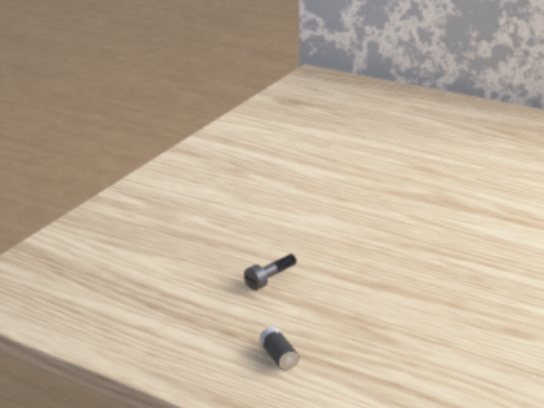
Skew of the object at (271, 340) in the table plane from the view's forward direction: 24 degrees
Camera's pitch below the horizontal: 28 degrees
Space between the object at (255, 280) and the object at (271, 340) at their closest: 10.2 centimeters
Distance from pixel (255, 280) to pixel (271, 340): 13.4 centimeters
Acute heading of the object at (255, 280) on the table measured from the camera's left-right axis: 43 degrees
